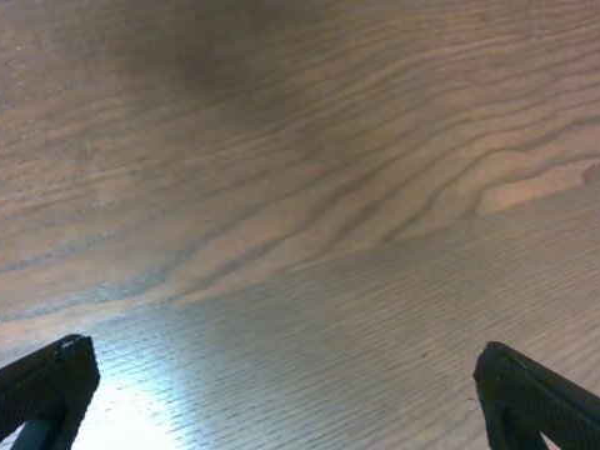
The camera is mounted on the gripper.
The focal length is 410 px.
deeper object, the spot at x=34, y=229 vs the spot at x=348, y=49 ... spot at x=348, y=49
distance camera to the spot at x=533, y=103 (inches) ... 12.3
the spot at x=276, y=381 observed depth (inches) ... 10.4
closest between the spot at x=193, y=393 and the spot at x=463, y=264 ... spot at x=193, y=393
measured depth of the spot at x=538, y=146 (inches) ... 12.4
estimated 3D distance, the spot at x=533, y=103 to the spot at x=348, y=49 (inches) ... 6.0
